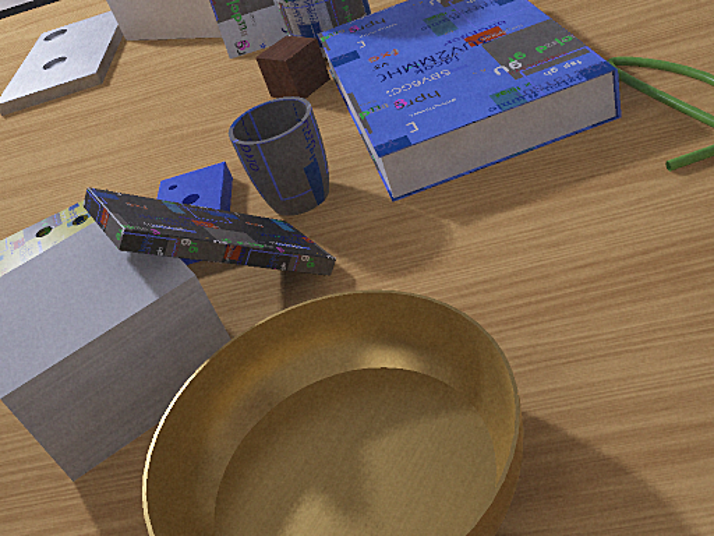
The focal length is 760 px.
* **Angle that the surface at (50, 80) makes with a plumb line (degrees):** 89
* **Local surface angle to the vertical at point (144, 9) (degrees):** 0
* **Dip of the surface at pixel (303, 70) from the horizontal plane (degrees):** 90
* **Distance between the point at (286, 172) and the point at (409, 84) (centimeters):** 10.9
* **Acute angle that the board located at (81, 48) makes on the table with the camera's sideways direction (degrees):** 85
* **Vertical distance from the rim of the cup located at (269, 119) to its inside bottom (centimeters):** 5.5
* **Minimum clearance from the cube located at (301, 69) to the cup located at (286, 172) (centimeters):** 11.0
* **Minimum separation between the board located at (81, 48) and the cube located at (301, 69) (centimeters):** 23.5
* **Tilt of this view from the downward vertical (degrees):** 52
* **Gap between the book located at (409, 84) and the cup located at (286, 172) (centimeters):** 2.7
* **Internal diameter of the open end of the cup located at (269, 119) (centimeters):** 4.7
